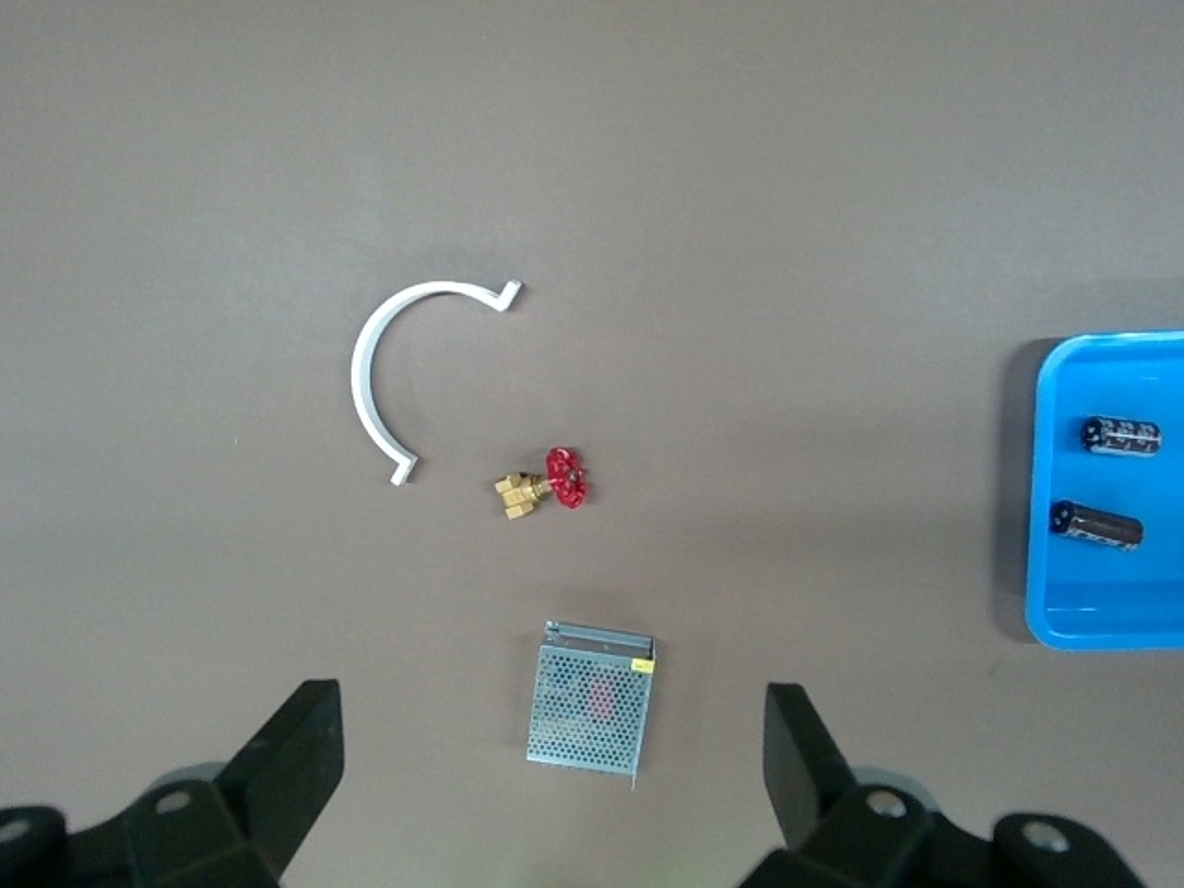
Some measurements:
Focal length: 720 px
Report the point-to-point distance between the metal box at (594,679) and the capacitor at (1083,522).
approx. 42.7 cm
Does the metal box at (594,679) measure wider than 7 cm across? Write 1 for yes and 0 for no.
1
